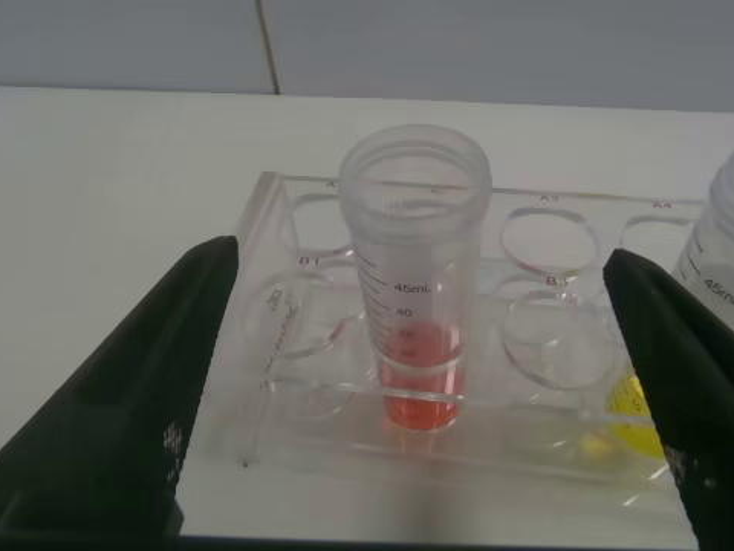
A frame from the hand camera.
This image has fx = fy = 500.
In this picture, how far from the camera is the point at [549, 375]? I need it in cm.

Its depth is about 19.2 cm.

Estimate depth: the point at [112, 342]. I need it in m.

Approximately 0.085 m.

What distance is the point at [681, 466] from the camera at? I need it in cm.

Its depth is about 8.7 cm.

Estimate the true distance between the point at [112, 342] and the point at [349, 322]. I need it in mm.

My estimate is 144 mm.

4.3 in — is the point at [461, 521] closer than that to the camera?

No

